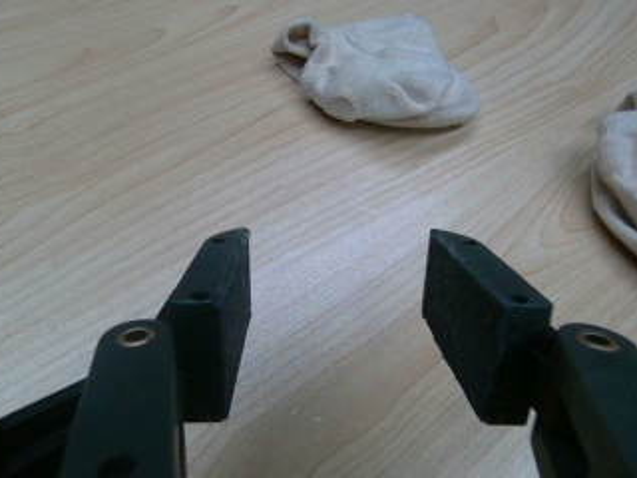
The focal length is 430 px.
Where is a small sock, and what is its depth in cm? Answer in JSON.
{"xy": [369, 66], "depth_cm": 20.2}
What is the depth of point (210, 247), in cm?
9.4
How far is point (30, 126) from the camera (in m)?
0.203
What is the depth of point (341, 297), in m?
0.159
